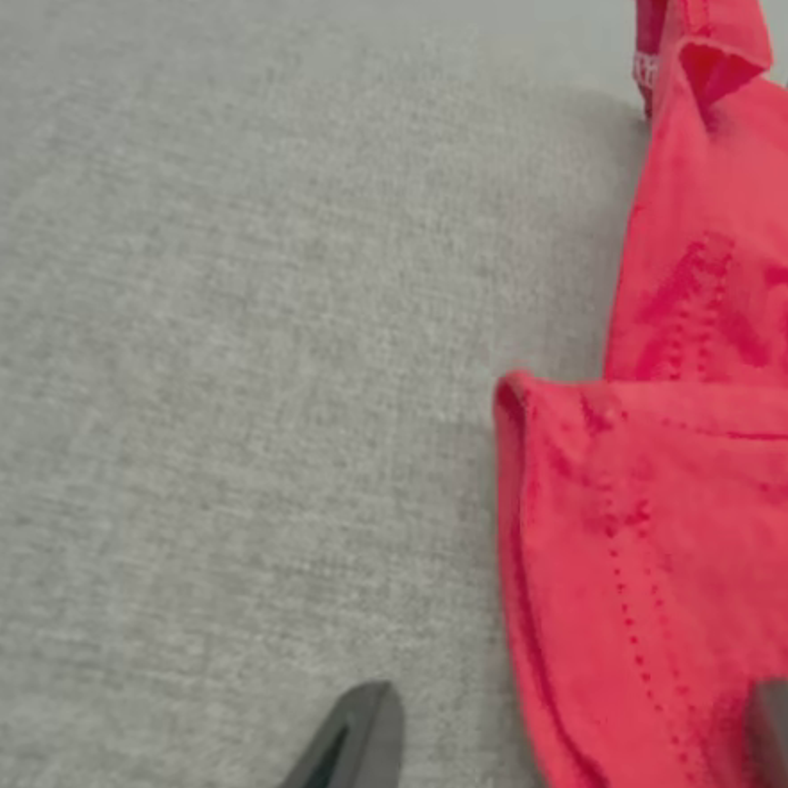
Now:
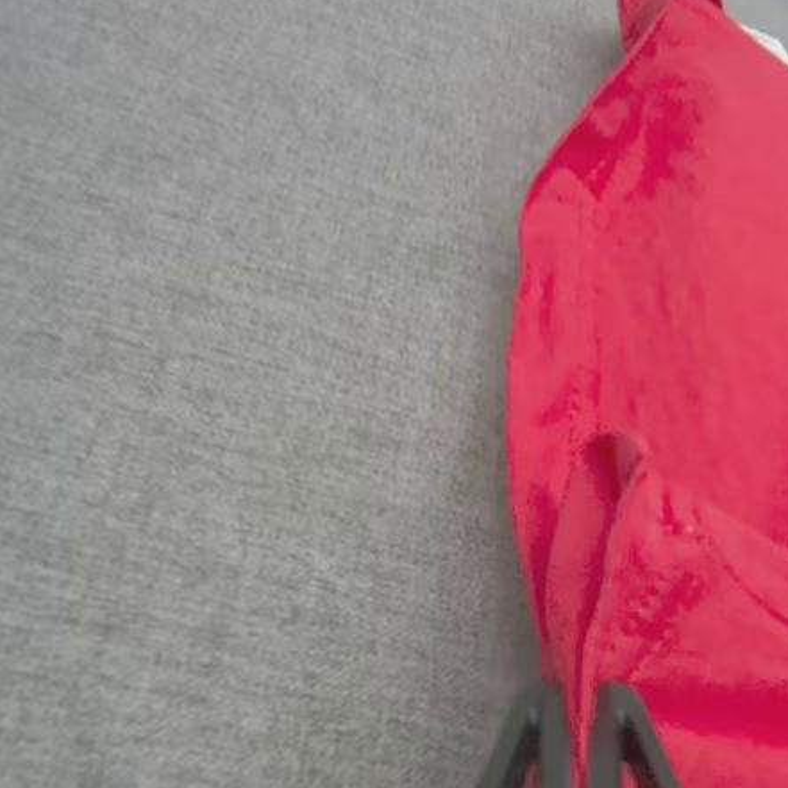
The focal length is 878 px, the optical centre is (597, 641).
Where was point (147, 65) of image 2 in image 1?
out of view
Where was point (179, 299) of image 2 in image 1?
out of view
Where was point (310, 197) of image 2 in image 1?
[125, 497]
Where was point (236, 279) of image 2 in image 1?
out of view
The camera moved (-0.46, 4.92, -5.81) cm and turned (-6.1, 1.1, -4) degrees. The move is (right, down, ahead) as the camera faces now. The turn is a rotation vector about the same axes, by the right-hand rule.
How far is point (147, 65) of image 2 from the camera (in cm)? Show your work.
Match in image 1: out of view, so can't triangulate
Depth: about 16.1 cm
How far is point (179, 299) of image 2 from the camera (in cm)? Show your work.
Match in image 1: out of view, so can't triangulate
Depth: about 14.0 cm
